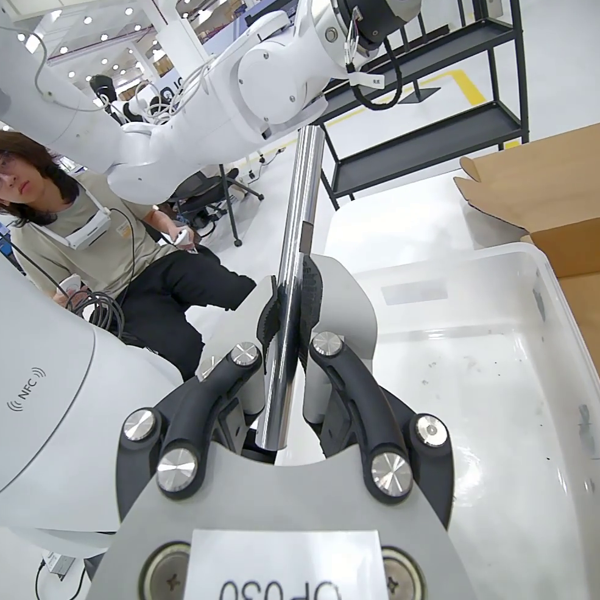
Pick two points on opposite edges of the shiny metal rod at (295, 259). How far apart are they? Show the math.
Physical span ≈ 13.5 cm
Opposite edges: (270, 449), (313, 125)
Span in pixels = √((313 - 270)² + (449 - 125)²) = 327 px
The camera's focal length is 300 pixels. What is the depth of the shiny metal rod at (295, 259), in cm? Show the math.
Distance from the camera = focal length × physical span / span in pixels = 300 × 13.5 / 327 = 12.4 cm
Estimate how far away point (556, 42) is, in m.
2.01
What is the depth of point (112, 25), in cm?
388.3
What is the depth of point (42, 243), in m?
0.80
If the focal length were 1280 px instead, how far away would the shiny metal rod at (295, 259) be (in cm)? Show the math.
Distance from the camera = focal length × physical span / span in pixels = 1280 × 13.5 / 327 = 52.8 cm
